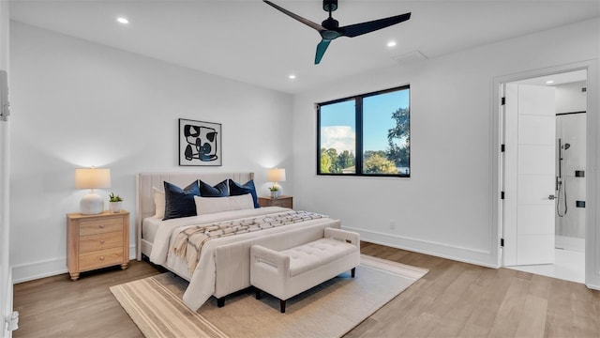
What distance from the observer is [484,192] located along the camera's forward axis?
12.3 feet

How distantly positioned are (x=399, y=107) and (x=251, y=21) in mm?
2737

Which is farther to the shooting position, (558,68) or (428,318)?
(558,68)

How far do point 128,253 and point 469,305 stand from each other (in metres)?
3.81

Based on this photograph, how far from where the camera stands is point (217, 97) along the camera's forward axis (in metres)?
4.95

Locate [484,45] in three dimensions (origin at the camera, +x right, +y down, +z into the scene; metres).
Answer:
(2.38, -1.59, 3.73)

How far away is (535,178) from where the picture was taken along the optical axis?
3863mm

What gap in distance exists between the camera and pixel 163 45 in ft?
12.2

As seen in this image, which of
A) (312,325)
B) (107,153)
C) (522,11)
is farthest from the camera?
(107,153)

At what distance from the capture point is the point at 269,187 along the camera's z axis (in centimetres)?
579

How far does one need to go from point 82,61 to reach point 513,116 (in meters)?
5.54

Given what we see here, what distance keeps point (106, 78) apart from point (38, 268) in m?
2.40

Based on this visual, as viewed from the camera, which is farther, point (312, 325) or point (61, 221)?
point (61, 221)

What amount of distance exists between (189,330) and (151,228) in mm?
1896

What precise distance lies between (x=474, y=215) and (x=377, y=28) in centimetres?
276

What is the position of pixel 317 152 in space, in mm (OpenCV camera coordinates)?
(352, -333, 5867)

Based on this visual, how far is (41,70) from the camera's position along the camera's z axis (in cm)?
332

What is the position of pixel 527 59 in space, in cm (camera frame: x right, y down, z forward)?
(271, -130, 345)

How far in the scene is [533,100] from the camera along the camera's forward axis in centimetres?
386

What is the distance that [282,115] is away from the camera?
607cm

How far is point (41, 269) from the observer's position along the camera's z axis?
10.8ft

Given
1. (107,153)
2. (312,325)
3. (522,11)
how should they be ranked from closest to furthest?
1. (312,325)
2. (522,11)
3. (107,153)

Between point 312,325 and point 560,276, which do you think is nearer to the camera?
point 312,325
